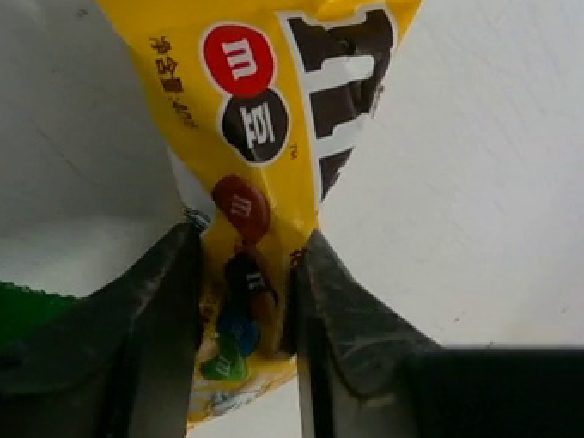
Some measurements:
Of the surface at column 45, row 371 and the yellow packet at pixel column 267, row 74, the lower depth value goes to the surface at column 45, row 371.
The surface at column 50, row 11 and the yellow packet at pixel column 267, row 74 are 3.9cm apart.
The depth at the surface at column 50, row 11 is 11.3cm.
From the viewpoint of this photo, the surface at column 576, row 258 is 34.4cm away.
Along the camera's viewing axis, the surface at column 280, row 382 is 15.2cm out.
Between the surface at column 370, row 134 and the surface at column 404, row 196, the object deeper in the scene is the surface at column 404, row 196.
The camera sees the surface at column 270, row 298 at a depth of 13.3cm.
